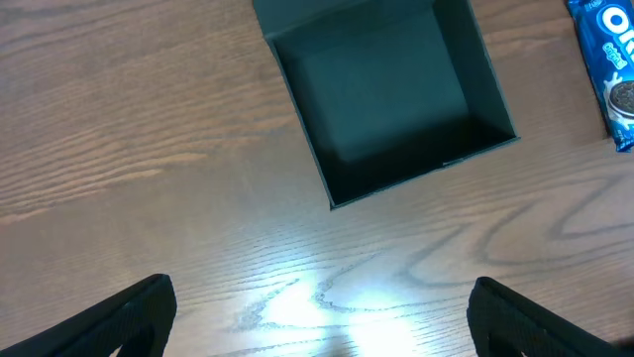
end effector line-up move for the box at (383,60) (centimetres)	8 to the right; 3 up
the box ahead of fingertips along the tool axis (centimetres)	34
